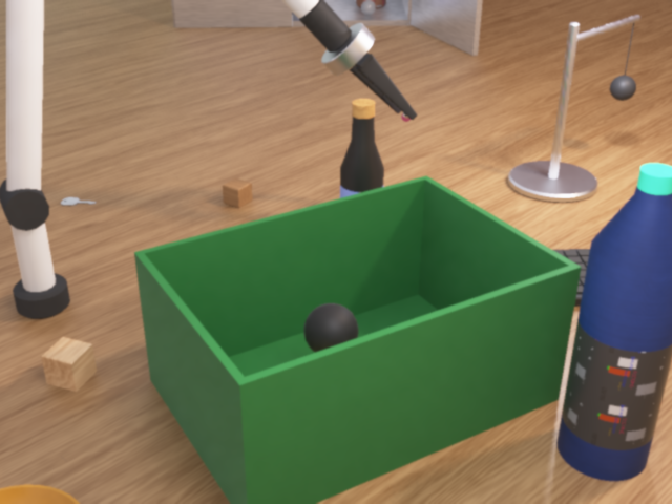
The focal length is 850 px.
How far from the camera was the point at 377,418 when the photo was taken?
0.807 metres

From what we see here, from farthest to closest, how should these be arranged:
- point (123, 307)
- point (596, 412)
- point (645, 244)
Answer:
point (123, 307) > point (596, 412) > point (645, 244)

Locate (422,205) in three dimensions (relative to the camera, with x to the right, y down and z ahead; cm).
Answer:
(10.8, -5.8, 107.1)

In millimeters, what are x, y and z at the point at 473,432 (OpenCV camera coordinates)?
(142, 188, 896)

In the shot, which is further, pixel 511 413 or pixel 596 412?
pixel 511 413

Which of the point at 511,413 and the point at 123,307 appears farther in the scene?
the point at 123,307

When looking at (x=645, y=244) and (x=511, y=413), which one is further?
(x=511, y=413)

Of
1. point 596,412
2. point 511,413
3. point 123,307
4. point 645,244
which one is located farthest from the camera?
point 123,307

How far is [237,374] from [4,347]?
1.493 ft

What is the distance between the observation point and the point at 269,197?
55.09 inches

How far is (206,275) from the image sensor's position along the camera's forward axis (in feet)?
3.098

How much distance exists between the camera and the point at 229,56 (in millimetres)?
2102

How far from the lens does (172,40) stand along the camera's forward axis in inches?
87.77

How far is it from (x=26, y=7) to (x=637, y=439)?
0.773 m

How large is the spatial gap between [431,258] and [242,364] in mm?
277

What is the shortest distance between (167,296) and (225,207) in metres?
0.558

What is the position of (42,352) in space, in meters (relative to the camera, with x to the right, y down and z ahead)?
(-0.356, 0.122, 1.022)

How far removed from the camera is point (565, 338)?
91.0cm

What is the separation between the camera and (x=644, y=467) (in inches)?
33.78

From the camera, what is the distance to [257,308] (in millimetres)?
1003

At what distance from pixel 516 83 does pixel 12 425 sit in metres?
1.371

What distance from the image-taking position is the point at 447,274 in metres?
1.065

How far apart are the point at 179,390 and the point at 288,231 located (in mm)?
223
